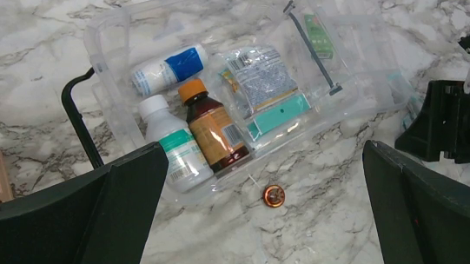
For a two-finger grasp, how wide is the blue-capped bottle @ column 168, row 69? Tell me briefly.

Probably around 2.9 cm.

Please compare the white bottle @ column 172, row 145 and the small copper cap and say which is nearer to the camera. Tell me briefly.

Looks like the white bottle.

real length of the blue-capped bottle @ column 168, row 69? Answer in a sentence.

I'd put the blue-capped bottle @ column 168, row 69 at 8.3 cm.

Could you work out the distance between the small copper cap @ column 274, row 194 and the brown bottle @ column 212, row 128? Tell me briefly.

Roughly 11.2 cm in a straight line.

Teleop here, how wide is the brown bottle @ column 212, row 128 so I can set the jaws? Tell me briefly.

roughly 4.2 cm

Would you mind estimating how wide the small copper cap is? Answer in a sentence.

I'd say 2.7 cm.

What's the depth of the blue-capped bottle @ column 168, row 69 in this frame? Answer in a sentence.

It's 36.1 cm away.

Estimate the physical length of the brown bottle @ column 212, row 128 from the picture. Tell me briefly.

About 9.8 cm, I think.

